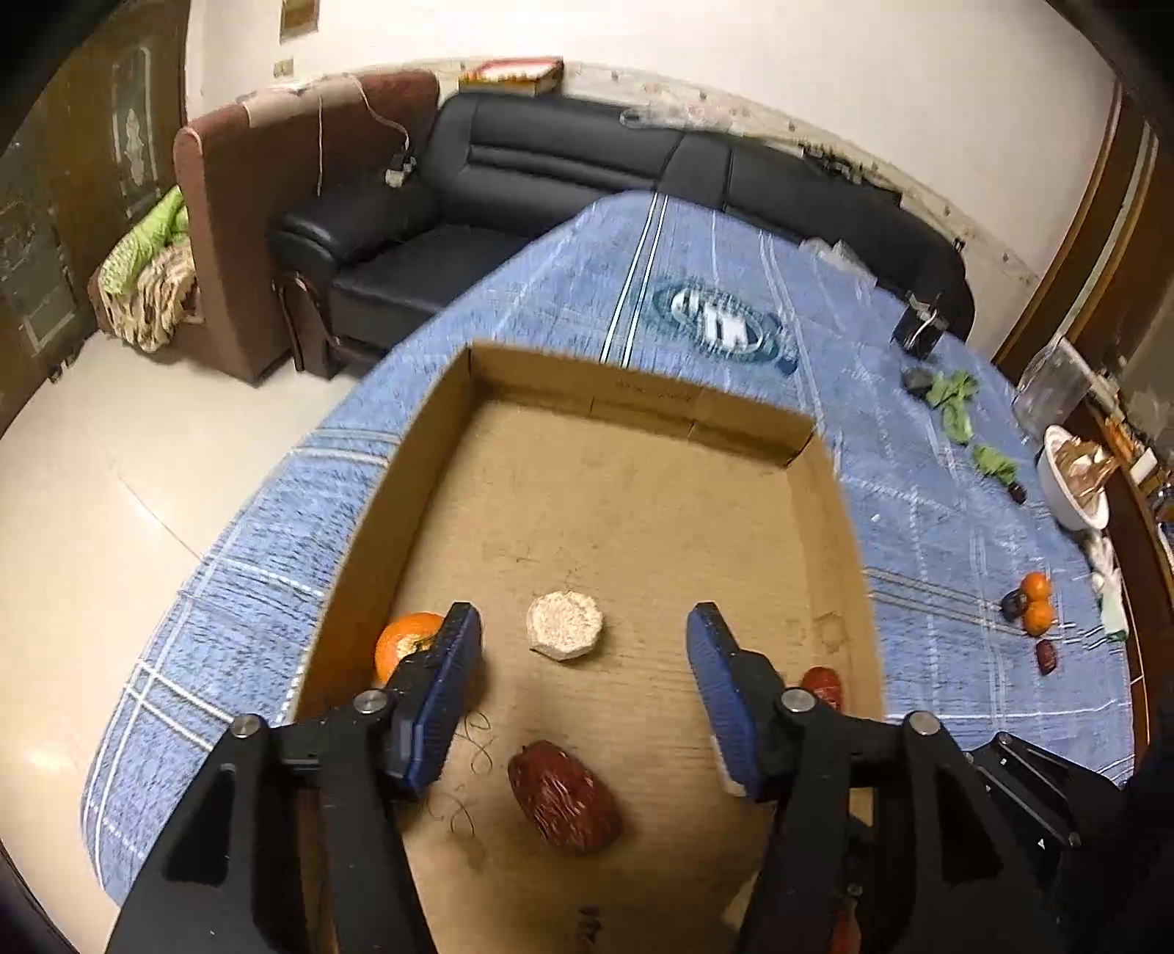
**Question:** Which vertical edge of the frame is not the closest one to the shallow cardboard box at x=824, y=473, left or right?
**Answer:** left

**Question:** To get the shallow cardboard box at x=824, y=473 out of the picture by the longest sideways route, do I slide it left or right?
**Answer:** left

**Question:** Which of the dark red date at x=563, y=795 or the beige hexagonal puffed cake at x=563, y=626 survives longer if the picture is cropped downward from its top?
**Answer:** the dark red date

